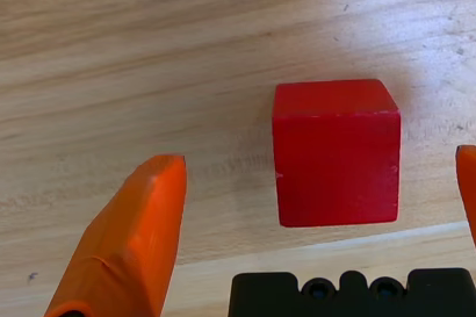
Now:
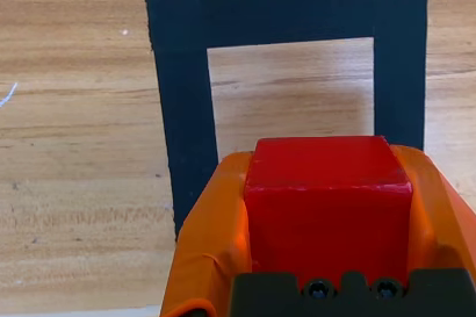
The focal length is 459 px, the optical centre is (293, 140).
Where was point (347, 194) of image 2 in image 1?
moved
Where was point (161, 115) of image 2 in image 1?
out of view
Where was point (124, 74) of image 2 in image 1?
out of view
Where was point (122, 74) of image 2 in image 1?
out of view
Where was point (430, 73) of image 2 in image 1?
out of view
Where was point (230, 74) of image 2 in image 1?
out of view
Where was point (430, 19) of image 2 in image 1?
out of view
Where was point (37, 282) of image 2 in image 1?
out of view
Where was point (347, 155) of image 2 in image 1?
moved
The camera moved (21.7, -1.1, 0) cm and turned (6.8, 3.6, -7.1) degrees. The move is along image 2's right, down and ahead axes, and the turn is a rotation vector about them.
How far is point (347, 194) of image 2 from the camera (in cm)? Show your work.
In image 1: it moved, so can't triangulate
Estimated depth ≈ 10.8 cm
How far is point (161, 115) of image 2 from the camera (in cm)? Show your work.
In image 1: out of view, so can't triangulate
Estimated depth ≈ 17.7 cm
